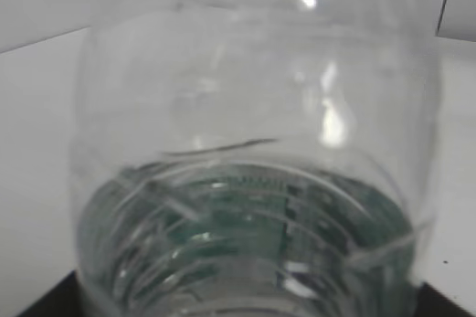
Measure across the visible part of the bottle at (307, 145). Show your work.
Real span ≈ 26.0 cm
Edge pixels: (73, 145), (435, 145)
Span in the image = 435 − 73 = 362 px
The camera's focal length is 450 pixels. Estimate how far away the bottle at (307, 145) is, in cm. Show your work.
Depth = focal length × real span ÷ span in the image = 450 × 26.0 ÷ 362 = 32.3 cm
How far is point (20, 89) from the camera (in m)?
0.371
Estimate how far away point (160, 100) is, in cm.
36.8
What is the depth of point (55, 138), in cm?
30.2
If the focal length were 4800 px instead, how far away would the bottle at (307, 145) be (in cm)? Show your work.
Depth = focal length × real span ÷ span in the image = 4800 × 26.0 ÷ 362 = 344.8 cm
